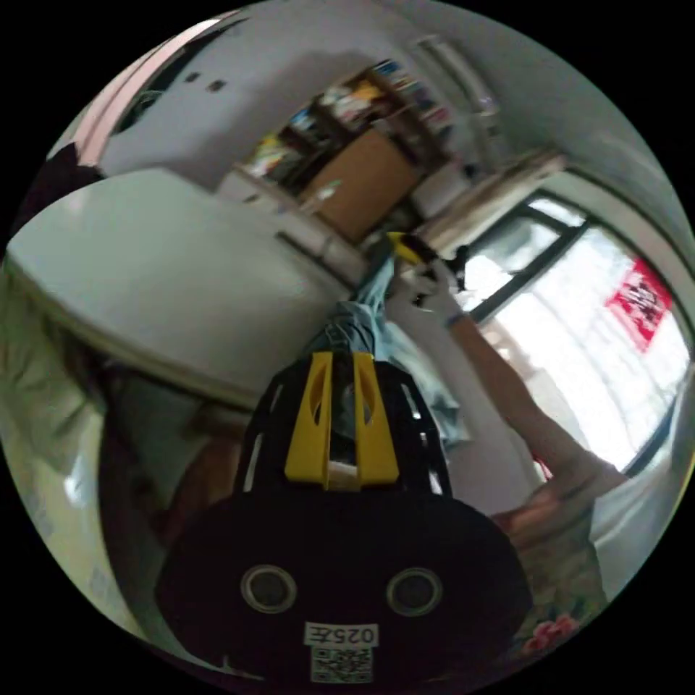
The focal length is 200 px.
The surface at [420, 338] is at a depth of 1162 millimetres.
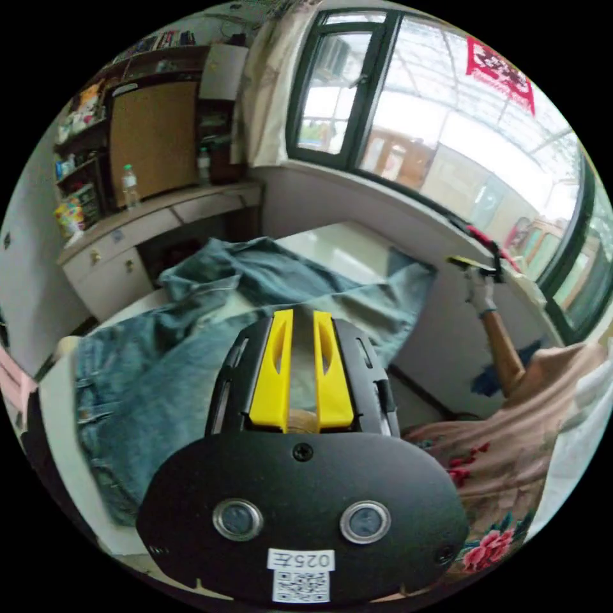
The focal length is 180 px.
The surface at [465, 242] is at a depth of 541 millimetres.
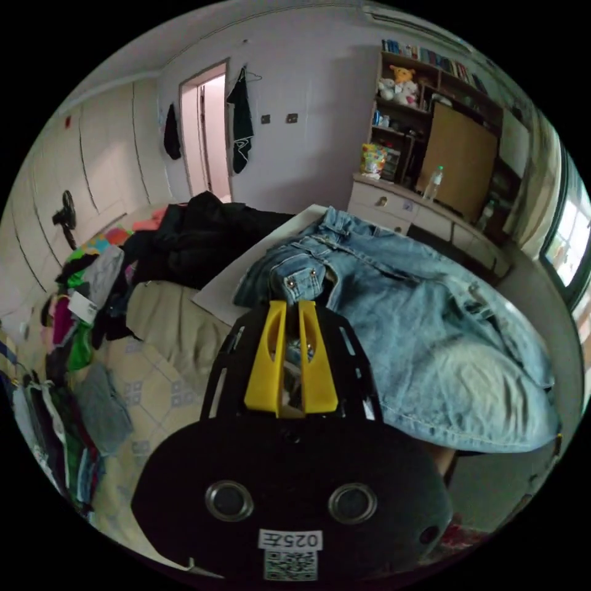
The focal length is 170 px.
The surface at [200, 300] is at a depth of 228 millimetres.
